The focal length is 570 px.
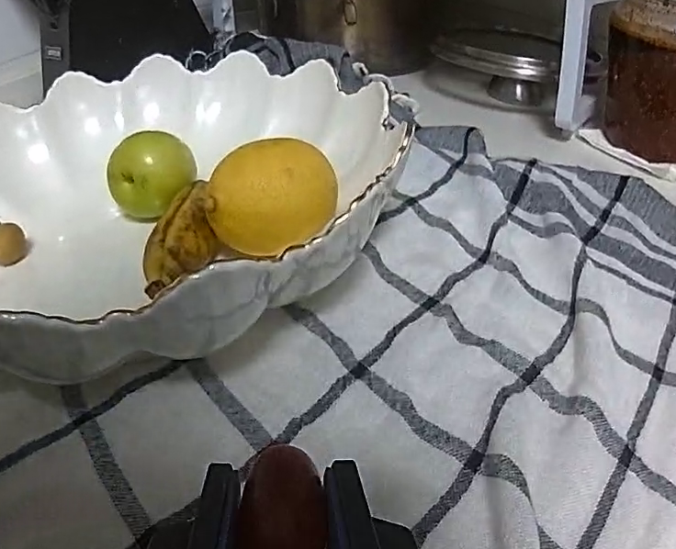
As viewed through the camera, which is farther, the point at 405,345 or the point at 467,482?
the point at 405,345

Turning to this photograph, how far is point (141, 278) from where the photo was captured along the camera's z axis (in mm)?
260

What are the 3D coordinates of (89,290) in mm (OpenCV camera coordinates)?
(-118, 6, 253)

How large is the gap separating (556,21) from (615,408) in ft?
1.591

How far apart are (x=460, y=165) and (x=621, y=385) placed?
182 millimetres

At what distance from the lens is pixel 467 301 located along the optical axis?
25.3 centimetres

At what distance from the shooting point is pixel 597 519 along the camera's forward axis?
162 millimetres

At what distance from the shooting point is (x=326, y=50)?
0.501m

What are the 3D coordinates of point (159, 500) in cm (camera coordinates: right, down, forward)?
(-5.8, 7.4, 17.0)

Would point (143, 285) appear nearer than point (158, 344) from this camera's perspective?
No

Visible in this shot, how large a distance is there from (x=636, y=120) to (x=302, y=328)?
0.319 meters

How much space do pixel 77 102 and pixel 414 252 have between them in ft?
0.816

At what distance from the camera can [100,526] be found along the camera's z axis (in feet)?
0.525

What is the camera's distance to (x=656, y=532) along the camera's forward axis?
156 millimetres

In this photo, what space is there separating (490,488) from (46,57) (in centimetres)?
52.1

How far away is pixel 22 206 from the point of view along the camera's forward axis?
1.032 ft

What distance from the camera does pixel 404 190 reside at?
1.095ft

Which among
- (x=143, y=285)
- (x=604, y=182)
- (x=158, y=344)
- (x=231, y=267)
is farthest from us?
(x=604, y=182)

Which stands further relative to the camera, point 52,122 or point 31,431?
point 52,122

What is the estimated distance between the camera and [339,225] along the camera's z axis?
0.184m

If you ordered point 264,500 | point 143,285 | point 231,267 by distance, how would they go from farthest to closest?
point 143,285, point 231,267, point 264,500

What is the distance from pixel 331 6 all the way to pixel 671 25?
303 millimetres

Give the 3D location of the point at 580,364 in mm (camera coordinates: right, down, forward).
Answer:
(101, 35, 218)
